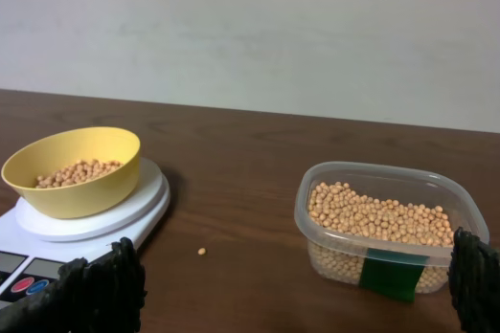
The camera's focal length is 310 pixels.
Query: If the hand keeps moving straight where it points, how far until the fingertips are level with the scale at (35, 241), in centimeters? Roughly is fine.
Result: 16 centimetres or so.
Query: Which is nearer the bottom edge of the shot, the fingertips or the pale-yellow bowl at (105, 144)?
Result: The fingertips are closer to the bottom edge than the pale-yellow bowl at (105, 144).
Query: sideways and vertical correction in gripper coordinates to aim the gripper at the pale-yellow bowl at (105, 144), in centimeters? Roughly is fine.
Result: You'd move 21 centimetres left and 6 centimetres down.
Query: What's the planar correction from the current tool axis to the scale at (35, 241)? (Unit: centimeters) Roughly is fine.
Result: Shift 24 centimetres left and 12 centimetres down.
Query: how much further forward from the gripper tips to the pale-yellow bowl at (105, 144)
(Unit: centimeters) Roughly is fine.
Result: Looks like 26 centimetres.
